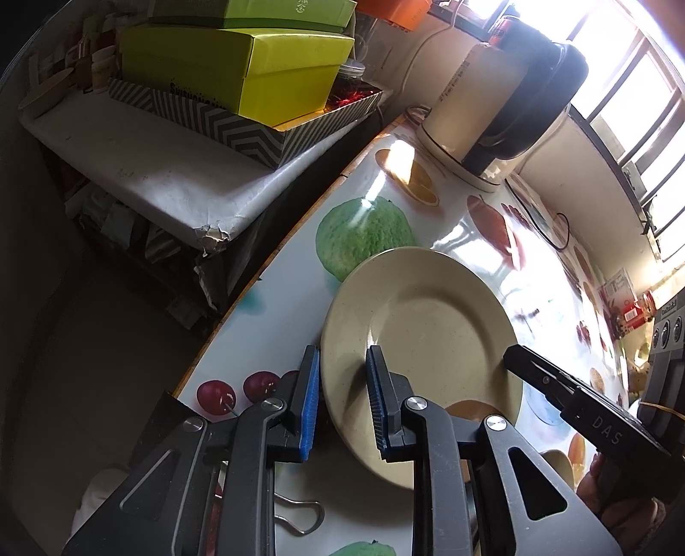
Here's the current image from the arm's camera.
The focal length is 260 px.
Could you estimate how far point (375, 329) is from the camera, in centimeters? approx. 13.5 centimeters
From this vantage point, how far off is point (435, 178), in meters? approx. 0.255 meters
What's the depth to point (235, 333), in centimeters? approx. 12.3 centimeters
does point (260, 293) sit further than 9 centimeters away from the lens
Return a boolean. true
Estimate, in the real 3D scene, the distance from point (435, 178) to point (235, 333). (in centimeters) approx. 24.8 centimeters
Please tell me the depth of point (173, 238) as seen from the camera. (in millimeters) approx. 338 millimeters
